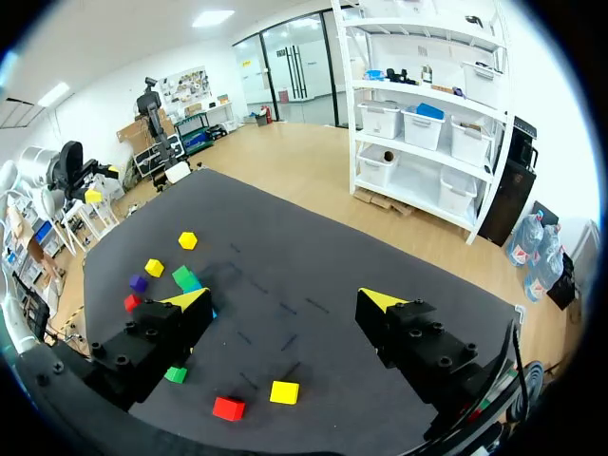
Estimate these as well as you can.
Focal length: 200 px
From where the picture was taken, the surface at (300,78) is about three hundred eleven centimetres away.
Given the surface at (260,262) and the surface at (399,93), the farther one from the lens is the surface at (399,93).
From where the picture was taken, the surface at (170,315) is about six centimetres away.
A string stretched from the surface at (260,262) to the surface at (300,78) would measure three hundred ninety centimetres.
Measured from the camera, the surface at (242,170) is two hundred forty-eight centimetres away.
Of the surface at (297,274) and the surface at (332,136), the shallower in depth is the surface at (297,274).
